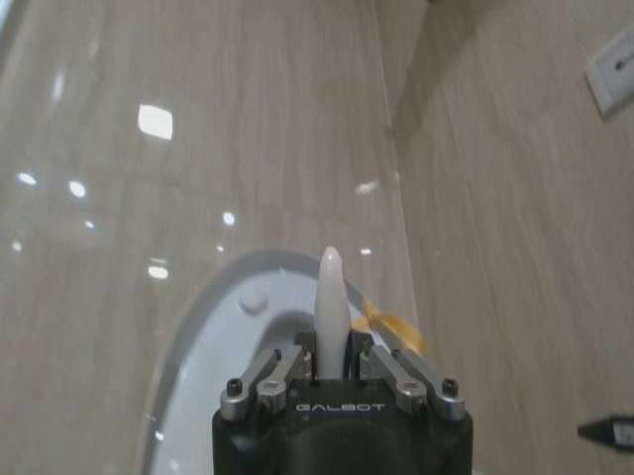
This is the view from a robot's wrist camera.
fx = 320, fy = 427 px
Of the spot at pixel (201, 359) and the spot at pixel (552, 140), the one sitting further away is the spot at pixel (552, 140).
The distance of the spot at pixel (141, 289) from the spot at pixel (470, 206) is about 83.3 centimetres.
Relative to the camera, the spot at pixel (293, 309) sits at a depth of 50.2 centimetres.
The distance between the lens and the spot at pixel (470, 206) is 87.1 centimetres.
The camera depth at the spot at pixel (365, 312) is 54.5 centimetres.
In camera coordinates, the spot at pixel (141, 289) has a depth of 69.5 centimetres.
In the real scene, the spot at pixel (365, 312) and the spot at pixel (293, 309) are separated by 12.6 centimetres, point to point.
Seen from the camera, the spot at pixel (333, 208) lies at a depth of 98.7 centimetres.
